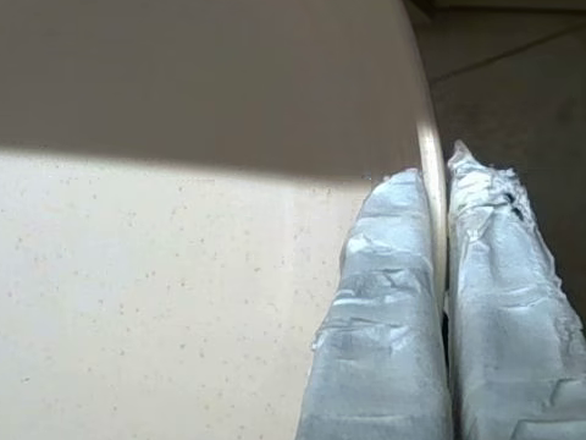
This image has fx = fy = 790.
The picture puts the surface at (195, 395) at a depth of 0.175 m.
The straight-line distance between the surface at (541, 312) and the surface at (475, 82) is 0.603 m.
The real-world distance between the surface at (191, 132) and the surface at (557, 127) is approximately 0.521 m.
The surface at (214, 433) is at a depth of 0.172 m.
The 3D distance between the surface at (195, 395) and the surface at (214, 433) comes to 0.009 m.
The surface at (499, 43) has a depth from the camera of 0.661 m.
